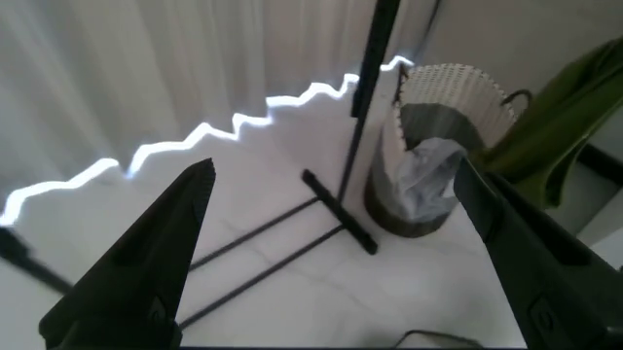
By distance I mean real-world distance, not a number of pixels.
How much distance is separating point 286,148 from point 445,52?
0.93 meters

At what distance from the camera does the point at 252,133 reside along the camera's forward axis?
1421 millimetres

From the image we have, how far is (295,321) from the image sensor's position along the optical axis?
0.92 meters

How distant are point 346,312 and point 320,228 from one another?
0.29 meters

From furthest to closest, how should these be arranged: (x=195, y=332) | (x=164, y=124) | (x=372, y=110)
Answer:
(x=372, y=110) > (x=164, y=124) > (x=195, y=332)

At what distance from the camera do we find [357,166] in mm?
1322

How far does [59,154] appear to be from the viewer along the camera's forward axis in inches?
41.97

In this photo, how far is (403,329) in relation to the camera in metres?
0.94

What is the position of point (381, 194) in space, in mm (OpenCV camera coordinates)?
(239, 62, 1024)

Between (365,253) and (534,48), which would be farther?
(534,48)

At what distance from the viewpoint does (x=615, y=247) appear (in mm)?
811

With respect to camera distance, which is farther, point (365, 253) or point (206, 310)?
point (365, 253)

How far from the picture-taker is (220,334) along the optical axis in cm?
88.6

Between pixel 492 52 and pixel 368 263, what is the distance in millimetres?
1094

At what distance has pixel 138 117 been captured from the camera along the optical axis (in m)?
1.16

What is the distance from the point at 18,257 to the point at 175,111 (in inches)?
32.59

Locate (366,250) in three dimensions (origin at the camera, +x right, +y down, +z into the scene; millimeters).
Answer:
(202, 254, 1077)

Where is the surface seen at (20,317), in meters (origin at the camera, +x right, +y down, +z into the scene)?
(-0.791, 0.393, 0.875)

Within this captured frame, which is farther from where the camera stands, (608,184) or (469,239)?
(608,184)

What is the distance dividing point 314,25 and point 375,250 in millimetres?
962

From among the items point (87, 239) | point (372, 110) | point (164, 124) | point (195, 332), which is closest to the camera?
point (195, 332)

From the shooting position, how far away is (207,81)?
1.21 m

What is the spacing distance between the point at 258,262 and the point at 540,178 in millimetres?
789
